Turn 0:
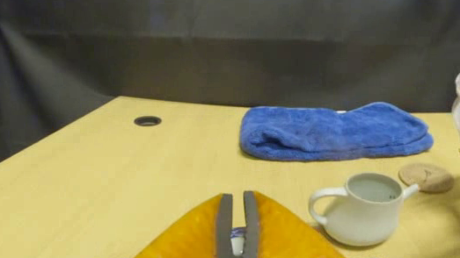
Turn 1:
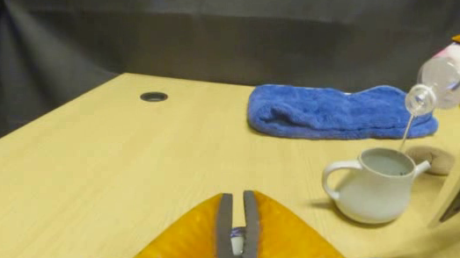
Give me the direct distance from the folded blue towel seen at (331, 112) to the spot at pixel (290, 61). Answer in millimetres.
242 millimeters
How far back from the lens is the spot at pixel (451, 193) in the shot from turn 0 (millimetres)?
330 millimeters
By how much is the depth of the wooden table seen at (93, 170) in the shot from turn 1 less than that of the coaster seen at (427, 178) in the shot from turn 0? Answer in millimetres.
50 millimeters
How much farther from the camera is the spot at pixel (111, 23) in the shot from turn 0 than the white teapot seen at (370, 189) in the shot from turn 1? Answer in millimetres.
347 millimeters
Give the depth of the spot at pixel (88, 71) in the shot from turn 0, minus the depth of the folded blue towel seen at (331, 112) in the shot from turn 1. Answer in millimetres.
189 millimeters
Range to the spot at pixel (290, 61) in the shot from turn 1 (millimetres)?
661 millimeters
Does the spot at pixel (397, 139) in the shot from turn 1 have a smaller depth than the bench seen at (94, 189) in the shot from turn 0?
no
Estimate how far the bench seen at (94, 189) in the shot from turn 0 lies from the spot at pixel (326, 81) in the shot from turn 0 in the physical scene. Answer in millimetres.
584 millimeters
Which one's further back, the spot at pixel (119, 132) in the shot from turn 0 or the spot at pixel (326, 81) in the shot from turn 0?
the spot at pixel (326, 81) in the shot from turn 0
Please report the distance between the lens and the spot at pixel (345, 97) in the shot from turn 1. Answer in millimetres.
544 millimeters
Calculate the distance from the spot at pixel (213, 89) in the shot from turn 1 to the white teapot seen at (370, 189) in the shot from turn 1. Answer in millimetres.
485 millimeters
